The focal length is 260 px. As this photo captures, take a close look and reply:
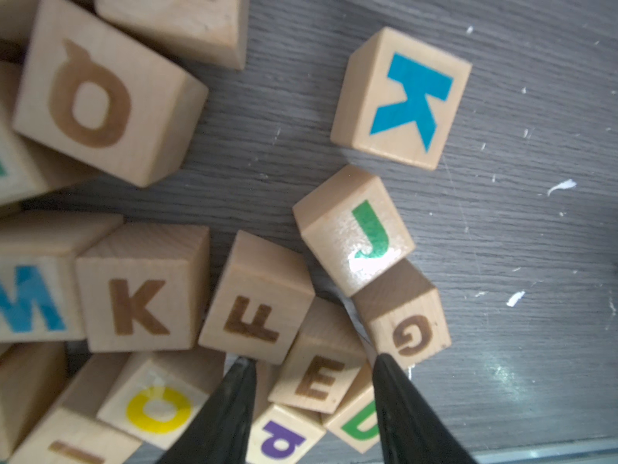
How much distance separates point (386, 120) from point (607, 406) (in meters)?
0.28

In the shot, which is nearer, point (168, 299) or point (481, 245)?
point (168, 299)

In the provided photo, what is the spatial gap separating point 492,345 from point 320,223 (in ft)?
0.47

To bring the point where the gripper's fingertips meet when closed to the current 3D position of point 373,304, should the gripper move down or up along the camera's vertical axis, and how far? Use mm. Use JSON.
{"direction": "up", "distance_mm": 23}

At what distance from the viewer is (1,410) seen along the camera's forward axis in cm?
8.0

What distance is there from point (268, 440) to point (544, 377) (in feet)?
0.60

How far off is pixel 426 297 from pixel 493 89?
0.08 m

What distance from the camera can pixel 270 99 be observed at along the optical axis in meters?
0.09

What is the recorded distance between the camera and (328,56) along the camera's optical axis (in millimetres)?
89

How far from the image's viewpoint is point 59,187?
0.07 m

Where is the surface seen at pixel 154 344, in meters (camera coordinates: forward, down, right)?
(0.081, 0.033, -0.048)

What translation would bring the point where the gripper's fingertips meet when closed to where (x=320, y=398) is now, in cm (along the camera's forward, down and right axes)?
(0.1, 1.0, 0.5)

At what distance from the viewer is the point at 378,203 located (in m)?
0.08

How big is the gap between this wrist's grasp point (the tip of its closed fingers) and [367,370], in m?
0.03

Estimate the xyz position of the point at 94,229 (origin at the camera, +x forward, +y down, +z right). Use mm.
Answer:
(79, -1, -66)

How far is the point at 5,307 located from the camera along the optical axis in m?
0.07

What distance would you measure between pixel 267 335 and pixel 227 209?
46 mm

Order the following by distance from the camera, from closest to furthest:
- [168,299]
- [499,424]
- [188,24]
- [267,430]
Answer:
[188,24] → [168,299] → [267,430] → [499,424]

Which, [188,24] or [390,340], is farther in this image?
[390,340]

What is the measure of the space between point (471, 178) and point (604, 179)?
7.7 centimetres

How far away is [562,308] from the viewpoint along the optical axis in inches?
6.03

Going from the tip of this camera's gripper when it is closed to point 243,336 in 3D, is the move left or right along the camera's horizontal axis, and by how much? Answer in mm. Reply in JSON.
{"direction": "left", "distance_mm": 21}

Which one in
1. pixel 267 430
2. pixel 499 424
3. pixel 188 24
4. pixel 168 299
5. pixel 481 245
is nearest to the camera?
pixel 188 24

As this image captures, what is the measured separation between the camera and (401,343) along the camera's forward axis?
0.10 metres

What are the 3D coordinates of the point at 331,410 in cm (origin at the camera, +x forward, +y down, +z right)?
(10.0, 6.4, 0.8)

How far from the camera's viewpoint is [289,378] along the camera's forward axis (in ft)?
0.30

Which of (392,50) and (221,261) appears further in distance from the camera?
(221,261)
